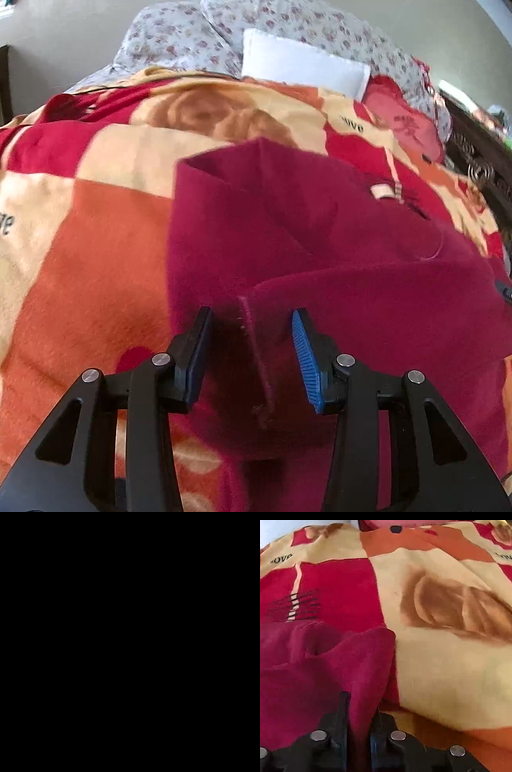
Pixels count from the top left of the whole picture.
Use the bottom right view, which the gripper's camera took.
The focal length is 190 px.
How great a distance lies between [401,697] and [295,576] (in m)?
0.277

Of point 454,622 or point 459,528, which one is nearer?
point 454,622

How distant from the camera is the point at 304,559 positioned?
30.4cm

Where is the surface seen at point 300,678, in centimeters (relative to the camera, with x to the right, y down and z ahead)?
(-5.9, 2.3, 12.3)

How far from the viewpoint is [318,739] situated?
0.070m

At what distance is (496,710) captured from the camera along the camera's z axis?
130 millimetres

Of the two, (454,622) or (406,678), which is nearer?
(406,678)

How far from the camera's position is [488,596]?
243 mm

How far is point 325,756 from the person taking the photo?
6.6 centimetres

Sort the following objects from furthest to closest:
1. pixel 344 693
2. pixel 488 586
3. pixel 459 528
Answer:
pixel 459 528
pixel 488 586
pixel 344 693

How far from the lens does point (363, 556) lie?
31.6 centimetres

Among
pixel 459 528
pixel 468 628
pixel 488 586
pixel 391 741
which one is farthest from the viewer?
pixel 459 528

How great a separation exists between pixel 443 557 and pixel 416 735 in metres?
0.266

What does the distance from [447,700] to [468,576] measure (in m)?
0.211

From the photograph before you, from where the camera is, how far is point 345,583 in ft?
0.856

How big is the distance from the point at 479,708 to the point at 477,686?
1.8cm

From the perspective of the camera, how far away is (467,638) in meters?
0.171

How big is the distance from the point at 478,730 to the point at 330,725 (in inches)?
4.32

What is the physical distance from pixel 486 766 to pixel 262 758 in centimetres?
14.8

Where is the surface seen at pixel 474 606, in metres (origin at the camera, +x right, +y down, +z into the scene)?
(0.118, -0.051, 0.232)

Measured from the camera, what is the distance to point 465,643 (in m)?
0.161

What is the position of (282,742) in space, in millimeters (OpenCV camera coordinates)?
(-63, 62, 97)
